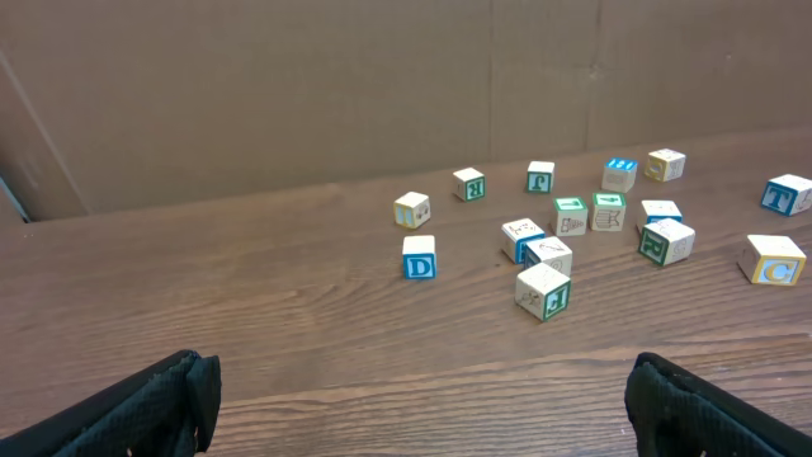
If you cut out the animal-picture cube at pixel (520, 230) and the letter cube at pixel (774, 259) and pasted them in a row reversing their left-to-right order, which would be leftmost, the letter cube at pixel (774, 259) or the animal-picture cube at pixel (520, 230)? the letter cube
To swap the animal-picture cube at pixel (520, 230) and the letter cube at pixel (774, 259), which way should someone at the camera slide the letter cube at pixel (774, 259), left or right? left
